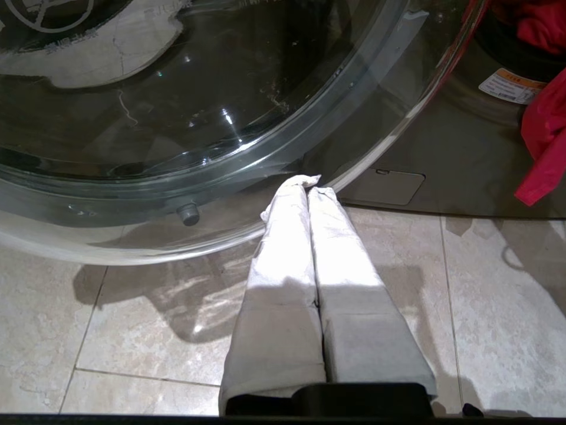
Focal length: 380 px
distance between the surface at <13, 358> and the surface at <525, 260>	1.024 meters
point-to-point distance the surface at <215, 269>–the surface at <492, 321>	0.553 meters
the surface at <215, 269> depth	0.767 meters
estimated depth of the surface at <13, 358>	0.662 meters
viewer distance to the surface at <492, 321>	0.741 meters
